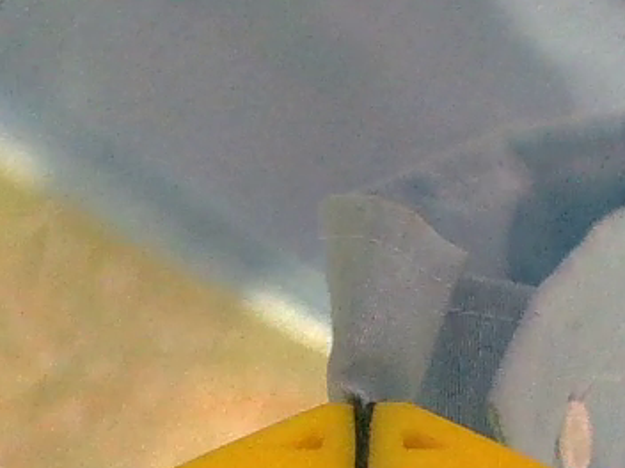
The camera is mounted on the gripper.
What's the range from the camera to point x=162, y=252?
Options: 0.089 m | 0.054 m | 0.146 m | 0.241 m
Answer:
0.241 m
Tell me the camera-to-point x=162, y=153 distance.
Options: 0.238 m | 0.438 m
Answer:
0.238 m
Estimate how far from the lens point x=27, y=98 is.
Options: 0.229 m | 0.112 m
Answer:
0.229 m
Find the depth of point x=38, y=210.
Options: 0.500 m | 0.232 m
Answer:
0.232 m
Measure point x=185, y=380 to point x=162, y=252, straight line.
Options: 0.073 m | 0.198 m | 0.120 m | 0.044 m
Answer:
0.044 m
